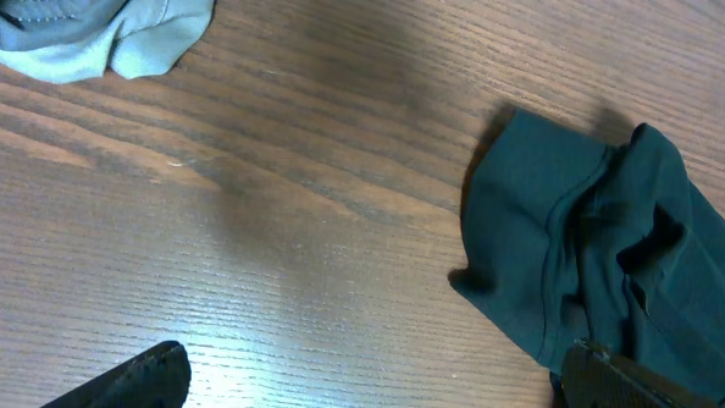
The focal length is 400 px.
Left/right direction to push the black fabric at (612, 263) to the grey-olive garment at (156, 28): left.
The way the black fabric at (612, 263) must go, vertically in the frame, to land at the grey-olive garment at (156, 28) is up.
